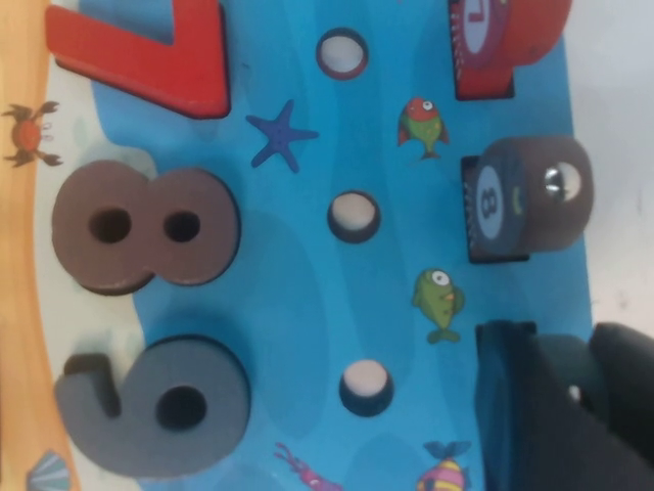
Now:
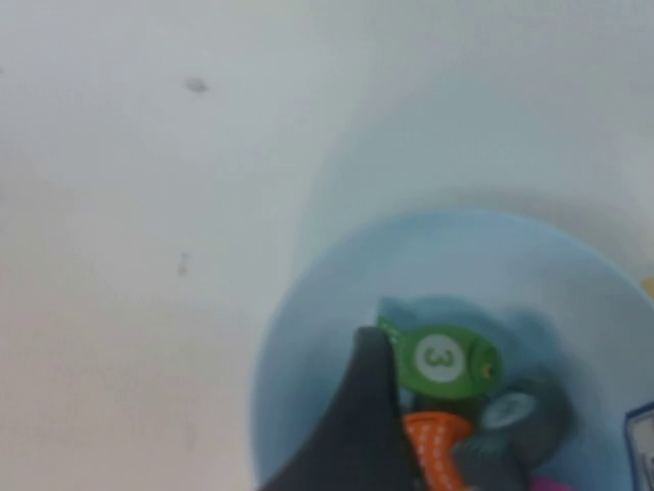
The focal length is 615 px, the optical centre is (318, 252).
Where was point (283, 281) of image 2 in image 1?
out of view
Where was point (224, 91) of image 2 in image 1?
out of view
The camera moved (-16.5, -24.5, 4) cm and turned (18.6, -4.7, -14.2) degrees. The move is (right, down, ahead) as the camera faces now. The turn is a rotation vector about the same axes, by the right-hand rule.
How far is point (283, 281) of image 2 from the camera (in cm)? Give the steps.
Match in image 1: out of view, so can't triangulate
Depth by eye ≈ 23.5 cm
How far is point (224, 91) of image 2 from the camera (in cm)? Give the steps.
Match in image 1: out of view, so can't triangulate
Depth by eye ≈ 26.4 cm
